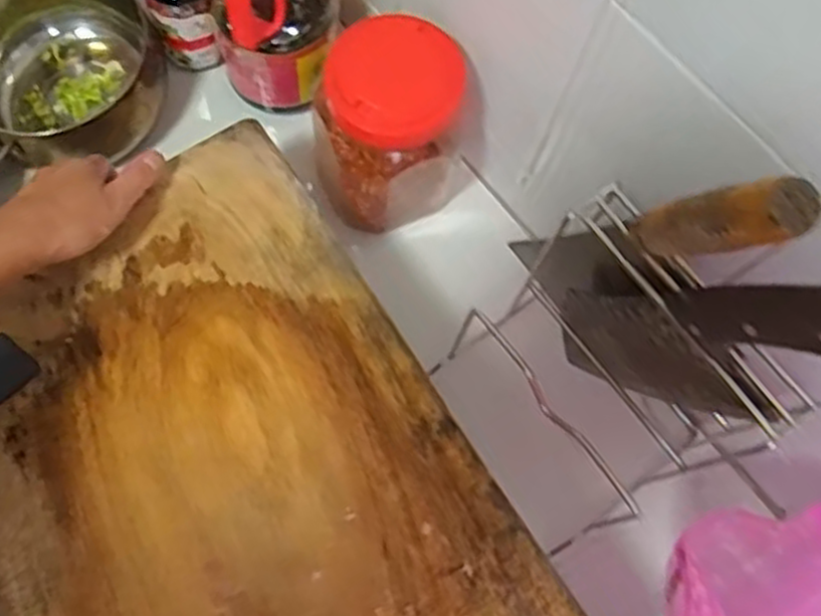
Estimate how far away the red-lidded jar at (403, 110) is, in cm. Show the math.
Edge pixels: (386, 12), (386, 232)
Real size ≈ 16.7 cm
Apparent size = 232 - 12 = 220 px
Focal length ≈ 780 px
Depth = focal length * real size / apparent size = 780 * 16.7 / 220 = 59.2 cm
